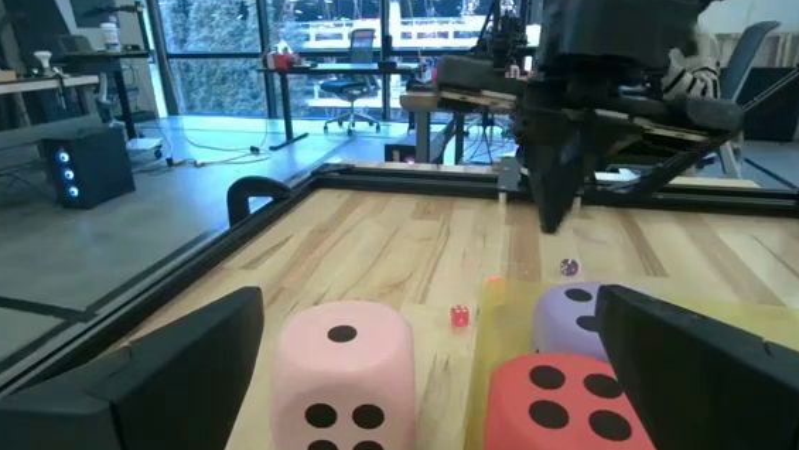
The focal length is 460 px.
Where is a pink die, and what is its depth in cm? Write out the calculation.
Location: (342, 411)
Opposite edges: (272, 387), (415, 387)
Span in the image = 415 - 272 = 143 px
Actual span ~ 7.9 cm
Distance from the camera = focal length * actual span / span in the image = 460 * 7.9 / 143 = 25.4 cm
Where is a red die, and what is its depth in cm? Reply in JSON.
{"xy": [563, 423], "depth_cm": 20.4}
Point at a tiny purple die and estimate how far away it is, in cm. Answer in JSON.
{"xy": [569, 263], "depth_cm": 49.4}
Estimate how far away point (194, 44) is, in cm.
485.1
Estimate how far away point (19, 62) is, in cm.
321.9
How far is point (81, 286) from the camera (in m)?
2.24
